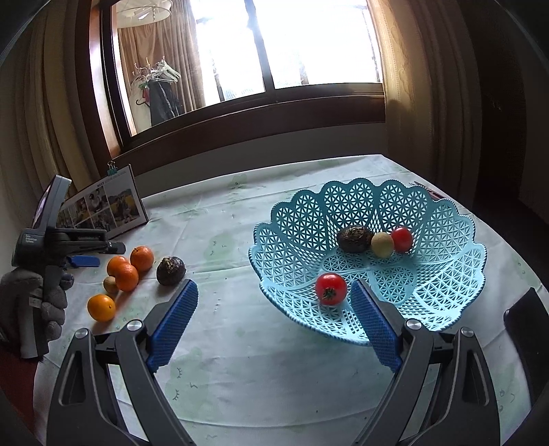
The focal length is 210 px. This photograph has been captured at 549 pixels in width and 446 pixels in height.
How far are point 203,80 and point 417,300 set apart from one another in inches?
95.65

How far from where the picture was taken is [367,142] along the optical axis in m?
0.738

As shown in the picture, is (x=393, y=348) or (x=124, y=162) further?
(x=124, y=162)

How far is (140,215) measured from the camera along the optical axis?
414 mm

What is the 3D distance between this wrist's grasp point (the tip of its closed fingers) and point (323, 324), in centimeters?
4.7

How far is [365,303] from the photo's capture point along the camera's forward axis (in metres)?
0.091

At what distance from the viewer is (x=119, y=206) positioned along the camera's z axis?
39.3cm

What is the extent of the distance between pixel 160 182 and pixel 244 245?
682 mm

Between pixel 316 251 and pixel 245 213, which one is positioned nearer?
pixel 316 251

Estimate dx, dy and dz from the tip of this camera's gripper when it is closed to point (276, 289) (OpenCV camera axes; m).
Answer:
(0.002, 0.011, 0.025)

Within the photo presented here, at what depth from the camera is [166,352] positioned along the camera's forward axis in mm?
70

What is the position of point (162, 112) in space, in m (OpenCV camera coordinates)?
(-0.913, -0.946, 1.408)

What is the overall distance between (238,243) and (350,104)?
0.711m

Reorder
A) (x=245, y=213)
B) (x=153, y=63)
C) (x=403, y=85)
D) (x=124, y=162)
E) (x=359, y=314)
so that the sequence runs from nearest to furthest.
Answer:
1. (x=359, y=314)
2. (x=245, y=213)
3. (x=403, y=85)
4. (x=124, y=162)
5. (x=153, y=63)

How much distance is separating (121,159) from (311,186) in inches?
32.47

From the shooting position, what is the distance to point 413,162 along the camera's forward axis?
0.668 metres

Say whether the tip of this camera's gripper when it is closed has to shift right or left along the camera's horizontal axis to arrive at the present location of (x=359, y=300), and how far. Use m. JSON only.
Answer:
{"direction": "right", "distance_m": 0.045}

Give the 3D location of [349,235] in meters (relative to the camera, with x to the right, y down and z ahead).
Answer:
(0.082, 0.011, 0.213)

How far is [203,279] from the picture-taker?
23.7 cm

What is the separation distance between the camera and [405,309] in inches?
5.61

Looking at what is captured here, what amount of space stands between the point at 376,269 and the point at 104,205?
0.541 metres

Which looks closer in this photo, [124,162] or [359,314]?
[359,314]

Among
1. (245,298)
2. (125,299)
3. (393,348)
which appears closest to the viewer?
(393,348)

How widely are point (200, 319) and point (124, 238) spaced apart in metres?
0.327

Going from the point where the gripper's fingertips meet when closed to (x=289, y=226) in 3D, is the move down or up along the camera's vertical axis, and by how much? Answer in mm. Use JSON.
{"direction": "up", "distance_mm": 35}

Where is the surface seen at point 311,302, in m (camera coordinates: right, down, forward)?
(0.033, 0.065, 0.168)

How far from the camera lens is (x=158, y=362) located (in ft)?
0.200
